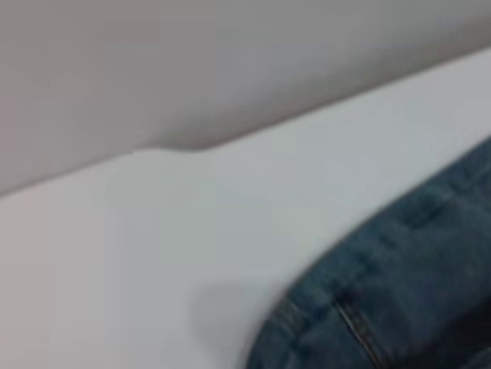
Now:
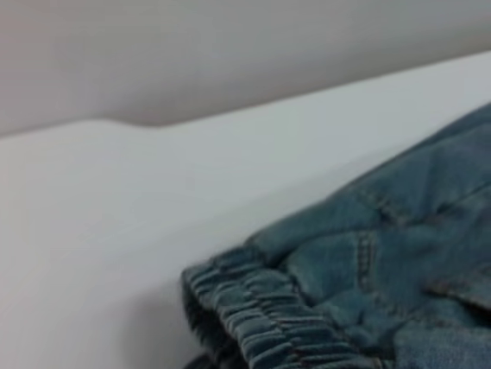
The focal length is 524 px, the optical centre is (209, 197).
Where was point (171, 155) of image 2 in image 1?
[220, 158]
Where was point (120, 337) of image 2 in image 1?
[191, 336]
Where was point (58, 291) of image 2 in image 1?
[131, 297]
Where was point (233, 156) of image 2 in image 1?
[279, 155]
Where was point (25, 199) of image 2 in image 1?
[92, 213]
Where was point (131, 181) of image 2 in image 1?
[186, 187]
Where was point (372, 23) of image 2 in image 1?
[407, 8]
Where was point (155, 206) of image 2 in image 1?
[210, 210]
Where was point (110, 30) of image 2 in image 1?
[154, 52]
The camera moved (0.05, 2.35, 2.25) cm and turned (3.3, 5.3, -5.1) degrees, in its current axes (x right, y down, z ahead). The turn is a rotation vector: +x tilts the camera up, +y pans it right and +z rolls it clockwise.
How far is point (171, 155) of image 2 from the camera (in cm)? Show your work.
Same point in image 1: (220, 158)
Lens distortion: small
Without the rotation = (220, 158) rotated by (-3.3, -5.3, 5.1) degrees = (174, 187)
Disparity in y = 187 - 155 = 32 px
Pixels from centre = 187 - 197 = -10 px
Depth = (focal length * move down - pixels from centre * move ahead) / disparity = (524 * 2.35 - (-10) * 2.25) / 32 = (1231.4 - (-22.5)) / 32 = 1253.9 / 32 = 39.2 cm
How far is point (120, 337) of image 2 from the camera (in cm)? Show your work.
Same point in image 1: (191, 336)
Lens distortion: small
Without the rotation = (191, 336) rotated by (-3.3, -5.3, 5.1) degrees = (127, 366)
Disparity in y = 366 - 337 = 29 px
Pixels from centre = 366 - 197 = 169 px
Depth = (focal length * move down - pixels from centre * move ahead) / disparity = (524 * 2.35 - 169 * 2.25) / 29 = (1231.4 - 380.25) / 29 = 851.15 / 29 = 29.3 cm
